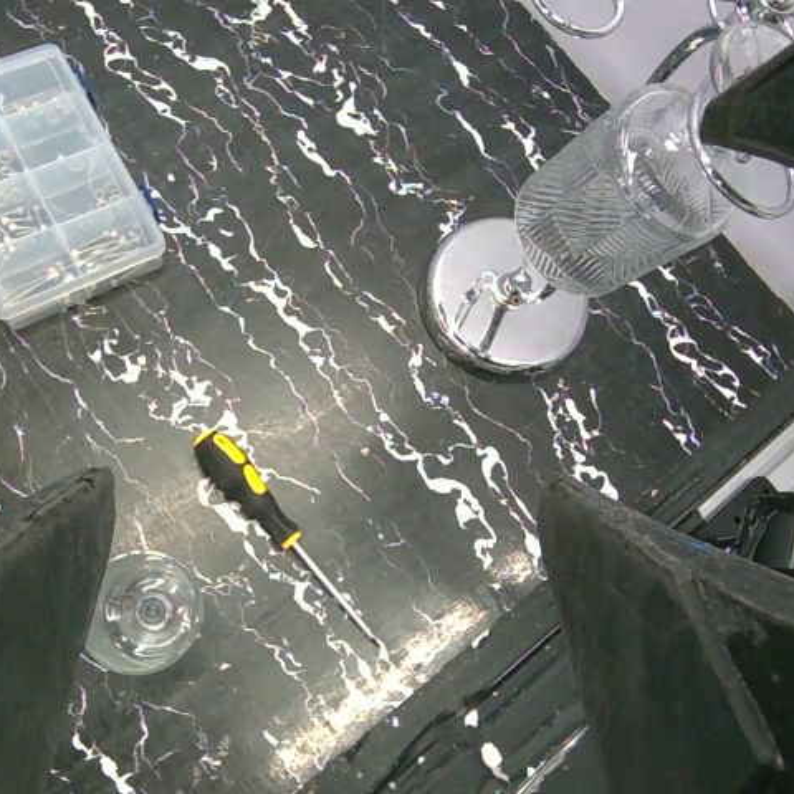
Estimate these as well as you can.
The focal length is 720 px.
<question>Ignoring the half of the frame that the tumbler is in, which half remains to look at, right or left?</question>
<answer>right</answer>
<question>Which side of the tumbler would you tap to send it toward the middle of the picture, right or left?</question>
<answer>left</answer>
